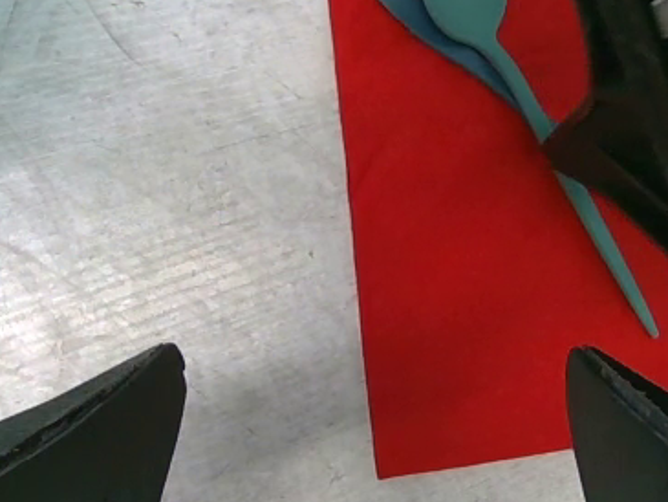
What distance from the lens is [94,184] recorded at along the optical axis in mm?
254

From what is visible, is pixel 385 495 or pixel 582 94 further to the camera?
pixel 582 94

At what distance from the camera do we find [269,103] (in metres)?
0.27

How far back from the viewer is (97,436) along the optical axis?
0.11 meters

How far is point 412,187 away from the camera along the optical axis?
0.27 m

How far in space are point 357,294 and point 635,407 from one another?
0.17 metres

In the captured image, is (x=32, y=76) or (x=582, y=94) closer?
(x=32, y=76)

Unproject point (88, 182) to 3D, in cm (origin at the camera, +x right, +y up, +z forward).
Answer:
(-8.3, 2.3, 25.3)

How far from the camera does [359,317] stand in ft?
0.86

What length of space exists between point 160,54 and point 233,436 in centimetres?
13.7

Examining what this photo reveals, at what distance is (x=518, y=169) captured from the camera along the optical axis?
278 millimetres

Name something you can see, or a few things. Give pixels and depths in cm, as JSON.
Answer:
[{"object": "napkin", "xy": [478, 325], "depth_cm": 26.7}]

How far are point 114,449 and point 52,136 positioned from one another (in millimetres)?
167

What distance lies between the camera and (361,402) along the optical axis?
25.8cm

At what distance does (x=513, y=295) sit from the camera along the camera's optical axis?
27.1 cm

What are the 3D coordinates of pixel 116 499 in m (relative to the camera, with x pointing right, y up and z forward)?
(-0.034, -0.039, 0.115)

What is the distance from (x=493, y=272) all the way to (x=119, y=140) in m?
0.14

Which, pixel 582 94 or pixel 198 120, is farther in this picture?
pixel 582 94
